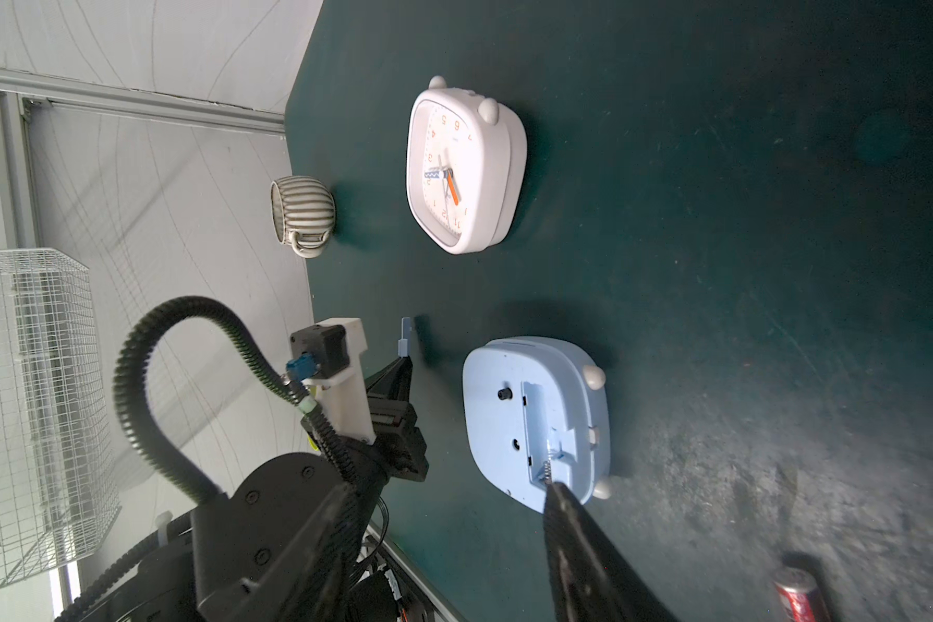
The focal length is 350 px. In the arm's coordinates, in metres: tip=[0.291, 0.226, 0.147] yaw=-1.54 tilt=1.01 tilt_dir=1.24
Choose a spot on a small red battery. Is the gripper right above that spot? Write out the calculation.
Small red battery: at (800, 595)
Going straight down, the gripper lands at: (676, 393)
Error right in the image ≈ 0.051 m
Error up in the image ≈ -0.057 m
Image right, in the arm's axes = (cos(yaw), sin(yaw)) = (cos(-1.54), sin(-1.54)) = (0.031, -1.000)
Image up, in the arm's axes = (-sin(yaw), cos(yaw)) = (1.000, 0.031)
Move = error right × image right + error up × image up = 0.051 × (0.031, -1.000) + (-0.057) × (1.000, 0.031) = (-0.055, -0.053) m
Target = tip + move = (0.291, 0.226) + (-0.055, -0.053) = (0.236, 0.173) m
Length of the move = √((-0.055)² + (-0.053)²) = 0.076 m
Lined up (within 0.02 m)? 0.076 ≥ 0.02, so no
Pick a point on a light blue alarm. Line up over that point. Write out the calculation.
Light blue alarm: at (536, 420)
Going straight down, the gripper lands at: (676, 393)
Error right in the image ≈ -0.056 m
Error up in the image ≈ -0.027 m
Image right, in the arm's axes = (cos(yaw), sin(yaw)) = (cos(-1.54), sin(-1.54)) = (0.031, -1.000)
Image up, in the arm's axes = (-sin(yaw), cos(yaw)) = (1.000, 0.031)
Move = error right × image right + error up × image up = -0.056 × (0.031, -1.000) + (-0.027) × (1.000, 0.031) = (-0.029, 0.055) m
Target = tip + move = (0.291, 0.226) + (-0.029, 0.055) = (0.262, 0.281) m
Length of the move = √((-0.029)² + 0.055²) = 0.062 m
Lined up to begin with (within 0.02 m)? 0.062 ≥ 0.02, so no
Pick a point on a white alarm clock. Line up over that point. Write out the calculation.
White alarm clock: at (466, 163)
Going straight down, the gripper lands at: (676, 393)
Error right in the image ≈ -0.106 m
Error up in the image ≈ 0.112 m
Image right, in the arm's axes = (cos(yaw), sin(yaw)) = (cos(-1.54), sin(-1.54)) = (0.031, -1.000)
Image up, in the arm's axes = (-sin(yaw), cos(yaw)) = (1.000, 0.031)
Move = error right × image right + error up × image up = -0.106 × (0.031, -1.000) + 0.112 × (1.000, 0.031) = (0.109, 0.109) m
Target = tip + move = (0.291, 0.226) + (0.109, 0.109) = (0.400, 0.335) m
Length of the move = √(0.109² + 0.109²) = 0.154 m
Lined up to begin with (within 0.02 m)? 0.154 ≥ 0.02, so no
